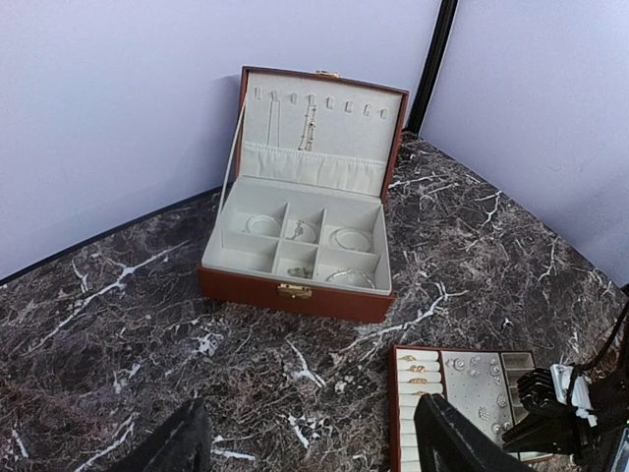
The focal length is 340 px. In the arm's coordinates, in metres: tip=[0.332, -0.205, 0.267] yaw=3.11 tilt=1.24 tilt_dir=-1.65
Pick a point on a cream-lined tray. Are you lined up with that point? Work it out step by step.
Cream-lined tray: at (477, 381)
Spot straight below the gripper: below the image
Offset right in the image ≈ 0.228 m
Offset up in the image ≈ 0.102 m
Image right, in the arm's axes = (cos(yaw), sin(yaw)) = (cos(3.11), sin(3.11)) = (-1.000, 0.032)
Image up, in the arm's axes = (-sin(yaw), cos(yaw)) = (-0.032, -1.000)
Move = offset right · image right + offset up · image up = 0.228 · (-1.000, 0.032) + 0.102 · (-0.032, -1.000) = (-0.231, -0.095) m
Target = tip + move = (0.332, -0.205) + (-0.231, -0.095) = (0.101, -0.300) m
Distance to move = √((-0.231)² + (-0.095)²) = 0.250 m
Lined up (within 0.02 m)? 0.250 ≥ 0.02, so no
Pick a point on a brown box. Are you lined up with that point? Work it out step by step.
Brown box: at (302, 161)
Spot straight below the gripper: below the image
Offset right in the image ≈ 0.008 m
Offset up in the image ≈ 0.404 m
Image right, in the arm's axes = (cos(yaw), sin(yaw)) = (cos(3.11), sin(3.11)) = (-1.000, 0.032)
Image up, in the arm's axes = (-sin(yaw), cos(yaw)) = (-0.032, -1.000)
Move = offset right · image right + offset up · image up = 0.008 · (-1.000, 0.032) + 0.404 · (-0.032, -1.000) = (-0.021, -0.404) m
Target = tip + move = (0.332, -0.205) + (-0.021, -0.404) = (0.311, -0.609) m
Distance to move = √((-0.021)² + (-0.404)²) = 0.405 m
Lined up (within 0.02 m)? 0.405 ≥ 0.02, so no
